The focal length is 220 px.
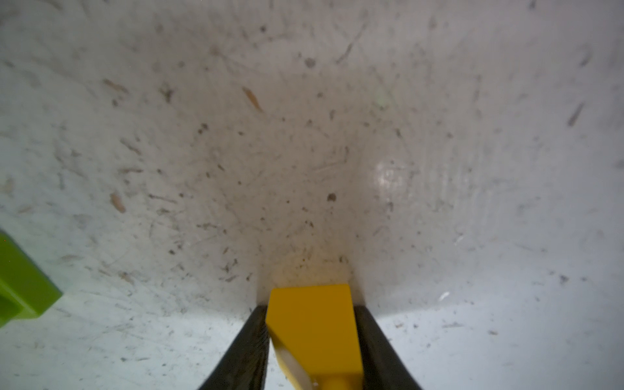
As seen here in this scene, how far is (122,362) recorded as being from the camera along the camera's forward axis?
0.115m

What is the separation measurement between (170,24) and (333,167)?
0.049m

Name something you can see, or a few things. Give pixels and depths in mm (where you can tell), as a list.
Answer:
- lime green brick (23,283)
- yellow lego brick (313,323): 73 mm

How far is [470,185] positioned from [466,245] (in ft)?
0.076

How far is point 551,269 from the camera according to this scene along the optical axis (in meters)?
0.082

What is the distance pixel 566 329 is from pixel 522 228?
0.235 ft

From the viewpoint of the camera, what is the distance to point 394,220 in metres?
0.072

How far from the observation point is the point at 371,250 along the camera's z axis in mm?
78

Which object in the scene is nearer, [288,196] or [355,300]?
[288,196]

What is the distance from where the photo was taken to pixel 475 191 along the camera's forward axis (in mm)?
66

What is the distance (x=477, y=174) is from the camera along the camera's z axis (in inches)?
2.51

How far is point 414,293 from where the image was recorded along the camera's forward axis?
89 mm

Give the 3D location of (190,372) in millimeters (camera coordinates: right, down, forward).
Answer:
(-66, 92, 120)

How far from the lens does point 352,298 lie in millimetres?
90

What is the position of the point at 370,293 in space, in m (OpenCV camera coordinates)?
(0.024, 0.038, 0.089)

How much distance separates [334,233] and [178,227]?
2.08 inches

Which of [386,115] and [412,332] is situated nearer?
[386,115]

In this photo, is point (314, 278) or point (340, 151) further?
point (314, 278)
